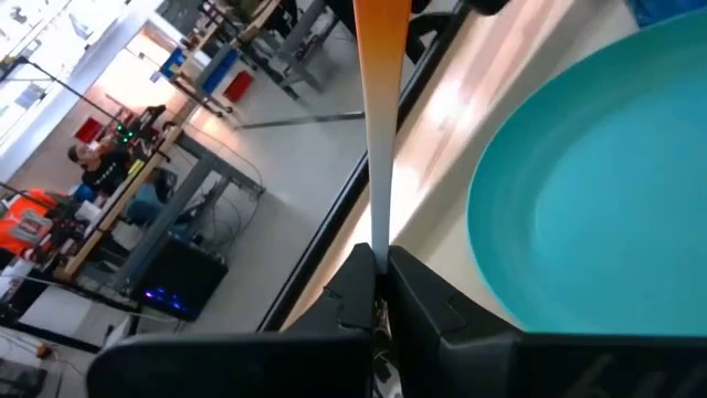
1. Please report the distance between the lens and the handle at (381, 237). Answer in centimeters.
9.5 cm
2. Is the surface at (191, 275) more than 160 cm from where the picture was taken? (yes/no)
yes
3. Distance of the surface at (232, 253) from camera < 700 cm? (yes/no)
yes
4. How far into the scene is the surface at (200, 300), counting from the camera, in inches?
109.4 in
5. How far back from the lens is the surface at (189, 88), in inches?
179.0 in
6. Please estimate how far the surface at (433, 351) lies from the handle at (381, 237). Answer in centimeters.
3.8 cm
